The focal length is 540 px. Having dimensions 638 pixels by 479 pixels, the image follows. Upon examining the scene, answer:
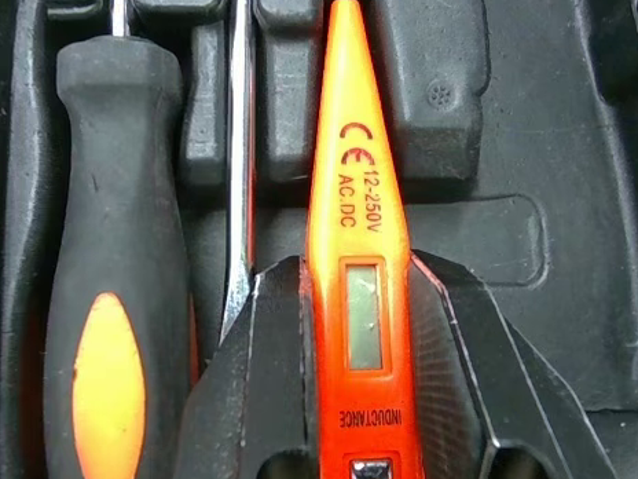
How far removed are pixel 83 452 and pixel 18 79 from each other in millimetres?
68

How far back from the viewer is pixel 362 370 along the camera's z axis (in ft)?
0.289

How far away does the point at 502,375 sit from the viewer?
64mm

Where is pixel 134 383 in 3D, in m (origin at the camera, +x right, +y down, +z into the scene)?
(-0.029, 0.022, 0.084)

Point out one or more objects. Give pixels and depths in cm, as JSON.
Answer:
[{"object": "black-and-orange screwdriver", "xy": [114, 302], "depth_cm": 8.7}, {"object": "orange voltage tester pen", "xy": [362, 190], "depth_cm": 9.6}]

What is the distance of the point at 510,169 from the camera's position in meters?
0.117

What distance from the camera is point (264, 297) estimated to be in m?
0.082

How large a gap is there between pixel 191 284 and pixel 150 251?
1.0 cm

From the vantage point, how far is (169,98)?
4.00 inches

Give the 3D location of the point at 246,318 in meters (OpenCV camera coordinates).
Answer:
(-0.010, 0.011, 0.077)

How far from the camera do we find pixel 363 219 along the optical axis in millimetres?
94

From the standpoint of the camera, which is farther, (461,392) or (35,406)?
(35,406)

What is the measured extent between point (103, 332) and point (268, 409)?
0.037 metres

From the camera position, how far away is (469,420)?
62mm

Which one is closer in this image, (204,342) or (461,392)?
(461,392)

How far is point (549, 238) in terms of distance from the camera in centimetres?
11.4

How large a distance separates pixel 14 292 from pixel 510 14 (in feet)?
0.387
